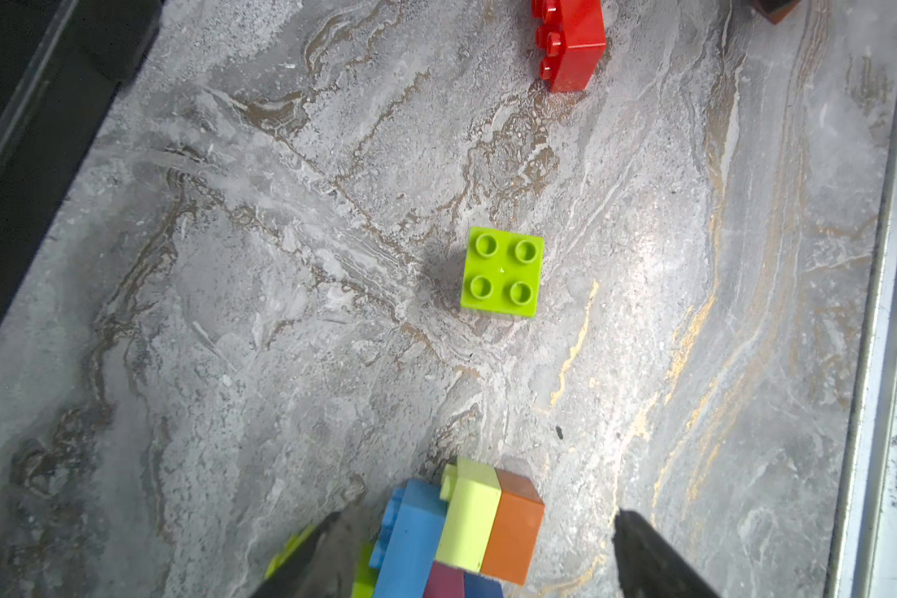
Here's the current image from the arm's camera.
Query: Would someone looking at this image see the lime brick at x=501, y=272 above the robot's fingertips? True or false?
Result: True.
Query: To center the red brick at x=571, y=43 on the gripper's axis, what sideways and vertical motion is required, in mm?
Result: Move 38 mm to the right and 115 mm up.
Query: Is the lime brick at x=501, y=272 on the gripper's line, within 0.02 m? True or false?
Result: False
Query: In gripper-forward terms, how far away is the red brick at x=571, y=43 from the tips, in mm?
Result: I'd say 141 mm.
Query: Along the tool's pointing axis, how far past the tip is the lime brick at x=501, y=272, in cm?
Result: The lime brick at x=501, y=272 is 8.2 cm ahead.
